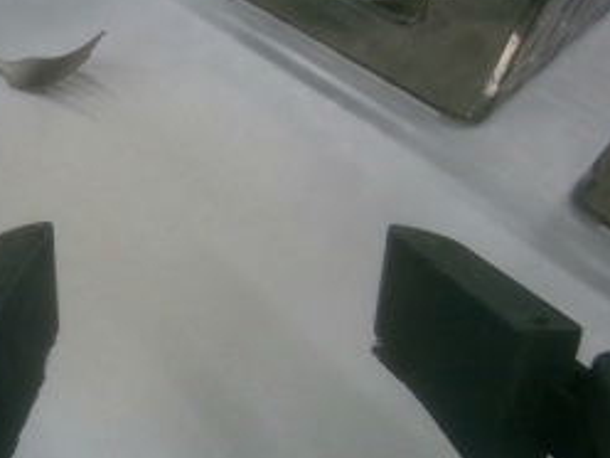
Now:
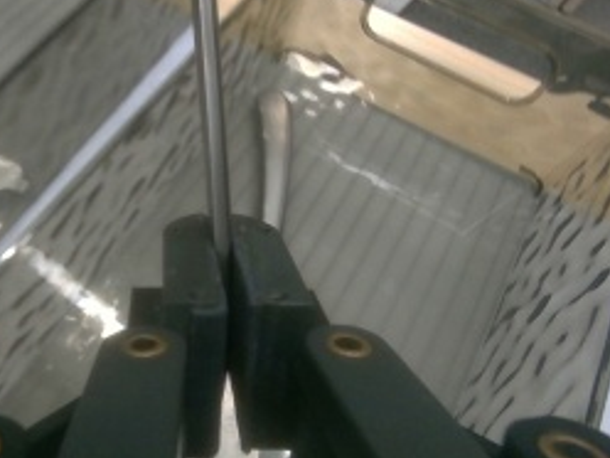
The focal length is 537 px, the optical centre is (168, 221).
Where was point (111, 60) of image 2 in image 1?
out of view
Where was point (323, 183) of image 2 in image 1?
out of view
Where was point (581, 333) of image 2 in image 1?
out of view
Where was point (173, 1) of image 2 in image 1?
out of view
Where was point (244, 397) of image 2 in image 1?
on the gripper
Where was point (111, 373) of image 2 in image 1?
on the gripper
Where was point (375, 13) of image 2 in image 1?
out of view
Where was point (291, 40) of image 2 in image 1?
out of view
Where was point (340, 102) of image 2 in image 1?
out of view
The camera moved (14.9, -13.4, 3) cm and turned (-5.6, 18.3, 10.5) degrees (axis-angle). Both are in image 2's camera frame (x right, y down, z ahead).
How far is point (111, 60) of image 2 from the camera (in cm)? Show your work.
In image 1: out of view, so can't triangulate
Estimated depth ≈ 23.6 cm
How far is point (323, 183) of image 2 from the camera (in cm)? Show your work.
In image 1: out of view, so can't triangulate
Estimated depth ≈ 25.8 cm
